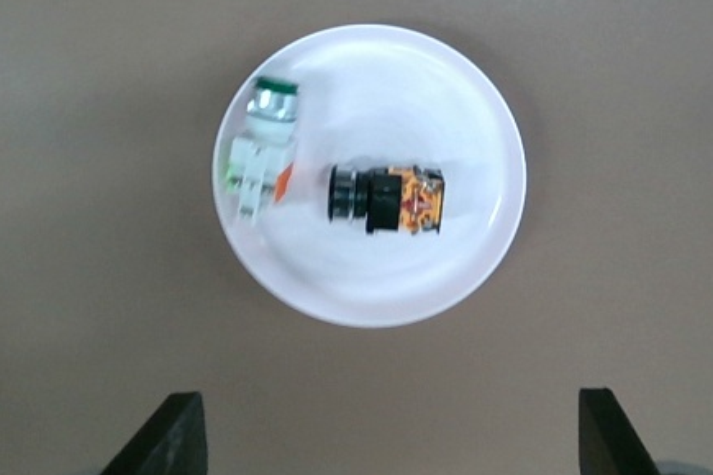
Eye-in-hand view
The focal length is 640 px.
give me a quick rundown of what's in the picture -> A round white plate on a plain brownish surface holds a white part with a green top and a black and orange part, with two dark gripper jaws at the bottom edge.
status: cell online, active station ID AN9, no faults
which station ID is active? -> AN9
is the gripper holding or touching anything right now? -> No, the jaws are open and nothing is between them.
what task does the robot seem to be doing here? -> It looks like a pick or place job with small parts on a plate, though the exact step isn't clear.
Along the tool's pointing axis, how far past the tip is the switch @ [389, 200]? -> About 20.9 cm
